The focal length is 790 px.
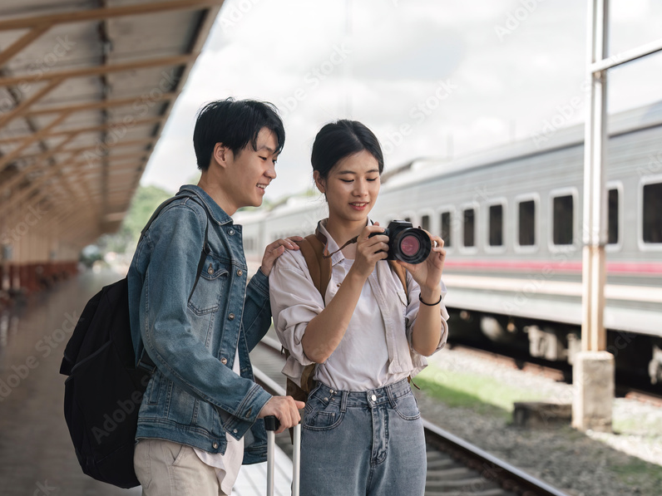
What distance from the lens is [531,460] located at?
662 cm

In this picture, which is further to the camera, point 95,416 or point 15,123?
point 15,123

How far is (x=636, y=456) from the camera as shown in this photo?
666 centimetres

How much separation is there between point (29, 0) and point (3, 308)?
13.4 m

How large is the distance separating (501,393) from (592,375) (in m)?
2.21

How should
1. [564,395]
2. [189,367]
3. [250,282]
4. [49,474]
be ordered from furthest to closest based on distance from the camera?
[564,395] > [49,474] > [250,282] > [189,367]

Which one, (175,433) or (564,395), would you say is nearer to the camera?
(175,433)

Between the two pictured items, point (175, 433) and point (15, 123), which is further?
point (15, 123)

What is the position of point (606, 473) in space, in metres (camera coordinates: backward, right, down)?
(-6.15, 2.16, 1.77)

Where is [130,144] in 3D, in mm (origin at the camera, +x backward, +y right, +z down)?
(-17476, -4375, -2264)

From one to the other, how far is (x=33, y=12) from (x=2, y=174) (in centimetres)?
1446

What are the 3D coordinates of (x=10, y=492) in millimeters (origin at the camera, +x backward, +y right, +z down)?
(-4934, -1976, 1508)

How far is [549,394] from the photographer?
383 inches

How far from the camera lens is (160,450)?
6.42 feet

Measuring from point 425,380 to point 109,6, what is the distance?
6.16 metres

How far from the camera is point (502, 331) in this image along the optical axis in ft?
42.0

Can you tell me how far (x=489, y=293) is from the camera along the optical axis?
1246cm

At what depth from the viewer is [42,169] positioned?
21655mm

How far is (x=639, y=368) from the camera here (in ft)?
32.9

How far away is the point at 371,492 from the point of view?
2.11m

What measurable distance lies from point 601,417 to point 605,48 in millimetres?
3609

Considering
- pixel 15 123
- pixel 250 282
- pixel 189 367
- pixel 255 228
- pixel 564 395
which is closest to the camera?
pixel 189 367

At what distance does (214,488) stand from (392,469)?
1.53 ft
